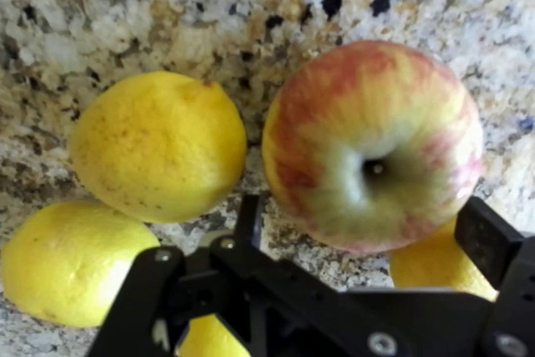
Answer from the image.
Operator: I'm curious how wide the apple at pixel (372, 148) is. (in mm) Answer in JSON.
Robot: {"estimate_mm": 78}
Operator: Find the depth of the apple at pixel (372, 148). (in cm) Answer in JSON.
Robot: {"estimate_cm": 12.2}
